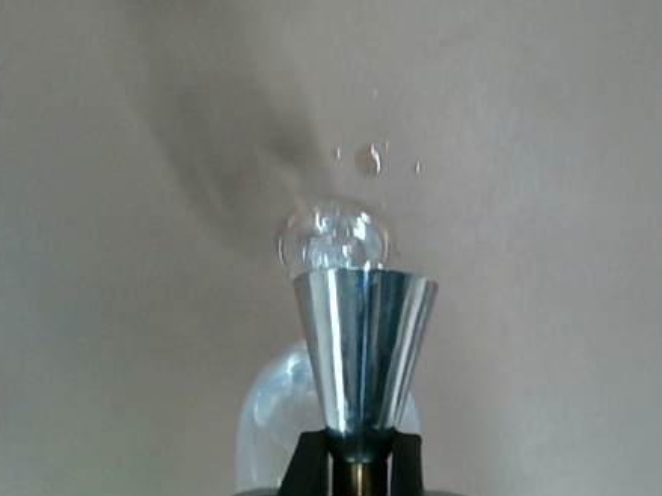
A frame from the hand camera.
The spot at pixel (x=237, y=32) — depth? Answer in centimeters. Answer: 29.4
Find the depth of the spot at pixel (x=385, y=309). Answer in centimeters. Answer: 14.3
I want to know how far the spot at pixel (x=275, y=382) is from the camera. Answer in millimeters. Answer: 262
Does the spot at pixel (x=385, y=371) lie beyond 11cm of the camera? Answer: yes
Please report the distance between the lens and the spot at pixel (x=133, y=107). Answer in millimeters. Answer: 317
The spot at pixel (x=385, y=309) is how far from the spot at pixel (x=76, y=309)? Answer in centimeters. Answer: 30.8
